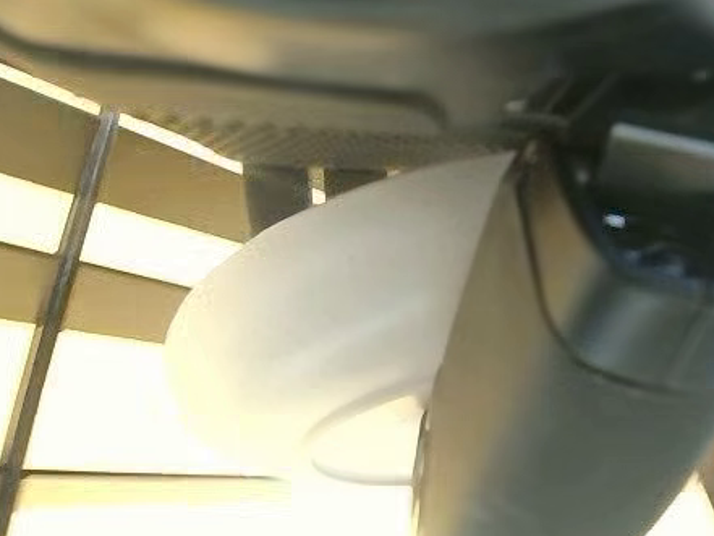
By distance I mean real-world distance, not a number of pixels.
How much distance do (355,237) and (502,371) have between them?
0.03 m

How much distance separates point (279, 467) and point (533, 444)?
7.4cm

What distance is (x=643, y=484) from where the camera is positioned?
70 mm

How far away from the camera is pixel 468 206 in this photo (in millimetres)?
72

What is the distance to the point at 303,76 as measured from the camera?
0.06 m

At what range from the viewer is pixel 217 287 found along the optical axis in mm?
105

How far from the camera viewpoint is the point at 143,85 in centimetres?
5.8

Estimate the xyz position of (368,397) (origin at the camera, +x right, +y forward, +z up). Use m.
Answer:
(0.002, 0.093, -0.025)

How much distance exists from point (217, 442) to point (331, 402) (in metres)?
0.04

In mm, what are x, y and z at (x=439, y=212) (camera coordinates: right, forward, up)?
(12, 74, 8)

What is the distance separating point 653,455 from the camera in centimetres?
6.5

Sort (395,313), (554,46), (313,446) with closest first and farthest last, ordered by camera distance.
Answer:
1. (554,46)
2. (395,313)
3. (313,446)

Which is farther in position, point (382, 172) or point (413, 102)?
point (382, 172)

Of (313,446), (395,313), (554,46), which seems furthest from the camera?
(313,446)

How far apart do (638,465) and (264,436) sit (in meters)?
0.07

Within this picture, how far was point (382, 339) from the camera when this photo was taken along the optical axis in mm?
80

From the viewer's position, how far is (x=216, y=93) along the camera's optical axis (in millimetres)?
60

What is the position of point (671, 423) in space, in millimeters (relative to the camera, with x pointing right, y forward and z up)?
(42, 60, -21)

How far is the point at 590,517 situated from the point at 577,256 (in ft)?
0.18

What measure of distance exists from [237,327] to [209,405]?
2.1 cm

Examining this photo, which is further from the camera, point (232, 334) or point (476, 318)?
point (232, 334)

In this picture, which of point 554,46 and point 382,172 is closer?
point 554,46

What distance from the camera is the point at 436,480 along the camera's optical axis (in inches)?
3.47
